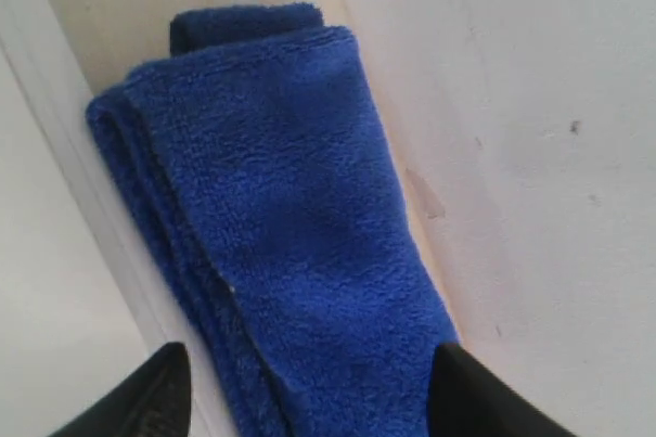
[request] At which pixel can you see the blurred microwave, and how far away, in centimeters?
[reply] I can't find the blurred microwave in this picture.
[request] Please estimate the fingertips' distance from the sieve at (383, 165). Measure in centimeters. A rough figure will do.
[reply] I don't see any sieve in this image.
[request] At which pixel can you see the blue cloth, and how far away, in centimeters?
[reply] (297, 272), 13cm
